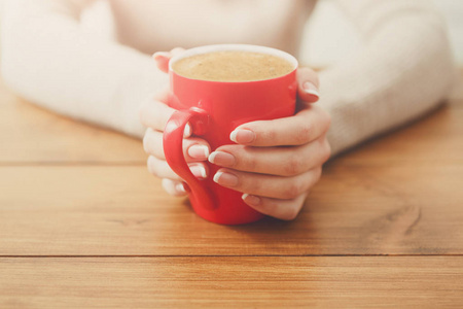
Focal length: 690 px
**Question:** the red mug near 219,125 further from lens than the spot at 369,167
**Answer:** No

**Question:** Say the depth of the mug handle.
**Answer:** 427 mm

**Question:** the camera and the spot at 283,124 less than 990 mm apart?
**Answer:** Yes

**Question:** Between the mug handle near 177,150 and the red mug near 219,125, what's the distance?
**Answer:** 36 mm

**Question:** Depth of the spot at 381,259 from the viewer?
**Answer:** 448 mm

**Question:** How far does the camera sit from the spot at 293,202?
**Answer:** 483 mm

